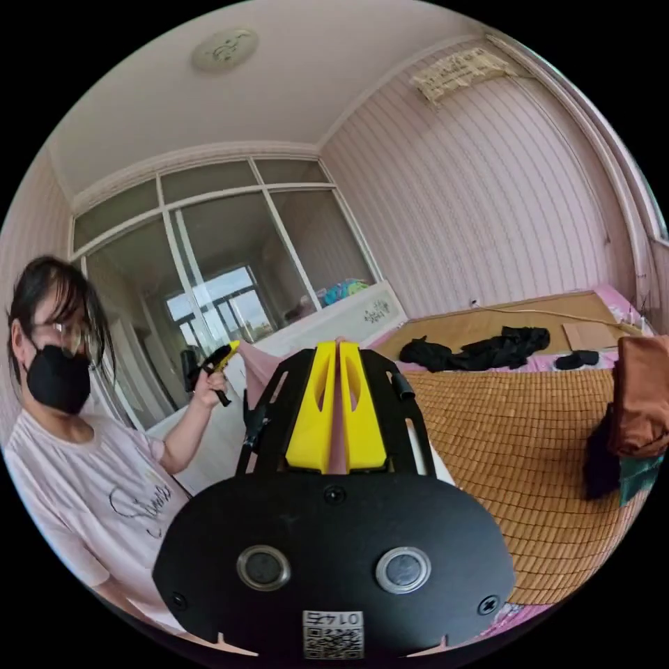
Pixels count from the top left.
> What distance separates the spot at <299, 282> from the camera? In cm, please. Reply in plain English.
The spot at <299, 282> appears at a camera distance of 191.7 centimeters.
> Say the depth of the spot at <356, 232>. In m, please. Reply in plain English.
The spot at <356, 232> is at a depth of 2.266 meters.
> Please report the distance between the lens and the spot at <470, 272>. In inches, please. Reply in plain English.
The distance from the camera to the spot at <470, 272> is 62.7 inches.
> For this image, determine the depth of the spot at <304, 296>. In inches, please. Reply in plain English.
In camera coordinates, the spot at <304, 296> has a depth of 76.2 inches.
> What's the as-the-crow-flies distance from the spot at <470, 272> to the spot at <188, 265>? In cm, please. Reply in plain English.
The distance from the spot at <470, 272> to the spot at <188, 265> is 254.7 centimeters.
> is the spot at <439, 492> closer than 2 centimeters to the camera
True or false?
false
